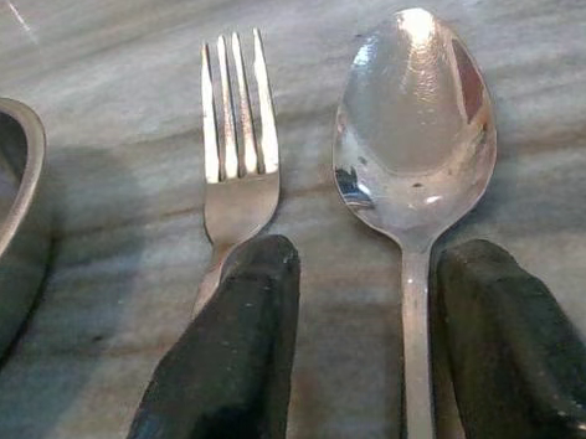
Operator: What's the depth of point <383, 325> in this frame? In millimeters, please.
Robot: Around 100 millimeters
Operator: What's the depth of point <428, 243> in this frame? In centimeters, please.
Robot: Around 11.4 centimeters
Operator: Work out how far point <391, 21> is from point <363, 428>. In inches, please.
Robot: Around 4.1 inches
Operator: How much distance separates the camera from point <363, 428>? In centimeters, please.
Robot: Around 8.8 centimeters
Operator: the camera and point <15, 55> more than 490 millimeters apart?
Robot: Nope
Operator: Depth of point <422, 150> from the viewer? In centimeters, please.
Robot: Around 12.2 centimeters
